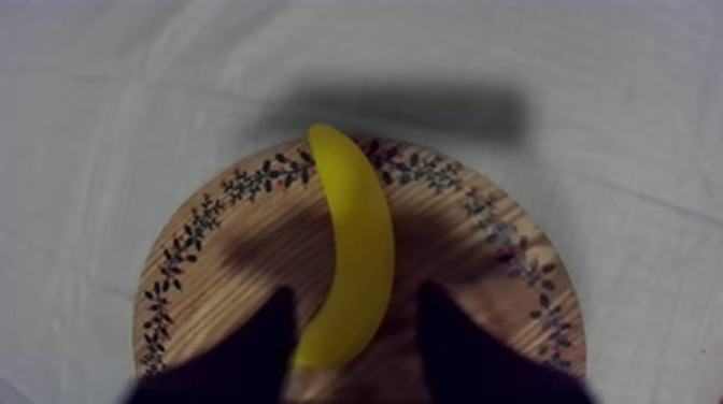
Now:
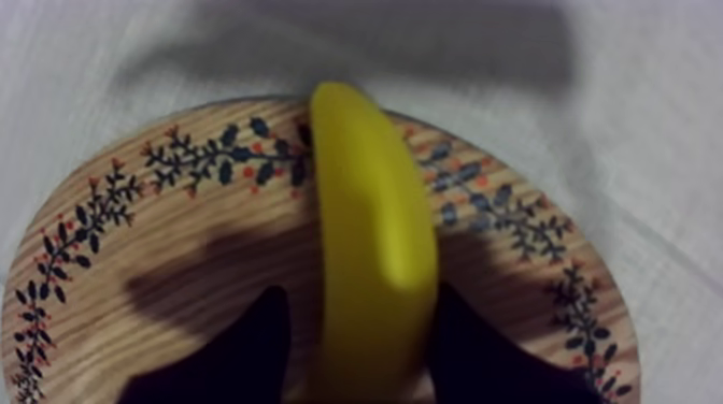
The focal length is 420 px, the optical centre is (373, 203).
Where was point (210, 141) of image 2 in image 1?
[257, 171]
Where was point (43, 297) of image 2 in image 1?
[165, 290]
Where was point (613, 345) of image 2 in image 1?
[524, 237]
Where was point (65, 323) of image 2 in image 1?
[181, 304]
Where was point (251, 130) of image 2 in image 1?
[277, 160]
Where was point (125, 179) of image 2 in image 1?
[213, 203]
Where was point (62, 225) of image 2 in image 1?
[176, 239]
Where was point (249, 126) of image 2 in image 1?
[275, 158]
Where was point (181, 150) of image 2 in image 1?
[242, 179]
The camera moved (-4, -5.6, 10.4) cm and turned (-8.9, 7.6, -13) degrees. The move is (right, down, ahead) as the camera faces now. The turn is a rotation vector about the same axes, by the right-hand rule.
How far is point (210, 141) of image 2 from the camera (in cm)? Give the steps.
Same point in image 1: (257, 171)
Lens distortion: too large to triangulate
Estimated depth ≈ 12.7 cm
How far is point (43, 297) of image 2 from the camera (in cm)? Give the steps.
Same point in image 1: (165, 290)
Lens distortion: too large to triangulate
Estimated depth ≈ 13.3 cm
